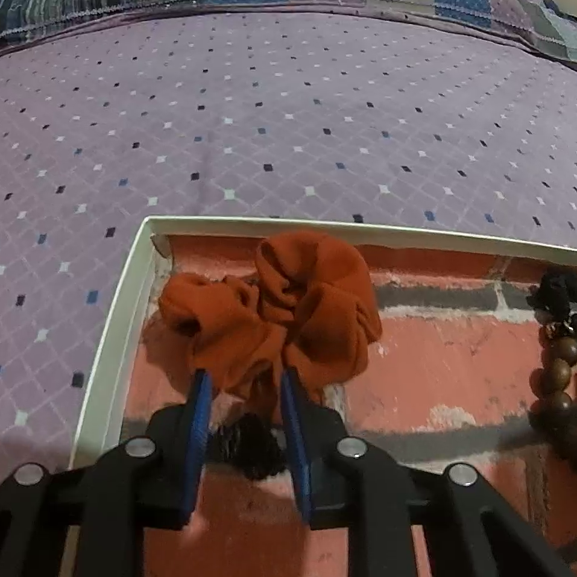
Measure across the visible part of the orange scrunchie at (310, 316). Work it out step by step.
Actual size: about 7.6 cm
Edge pixels: (188, 359), (372, 287)
Size in pixels = sqrt((372 - 188)^2 + (359 - 287)^2) = 198 px
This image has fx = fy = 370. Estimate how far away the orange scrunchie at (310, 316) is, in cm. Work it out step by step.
Depth = focal length * actual size / size in pixels = 370 * 7.6 / 198 = 14.2 cm
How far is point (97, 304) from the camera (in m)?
0.195
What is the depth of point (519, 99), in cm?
37.0
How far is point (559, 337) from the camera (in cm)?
15.8
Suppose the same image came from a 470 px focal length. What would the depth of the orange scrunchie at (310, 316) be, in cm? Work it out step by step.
Depth = focal length * actual size / size in pixels = 470 * 7.6 / 198 = 18.0 cm
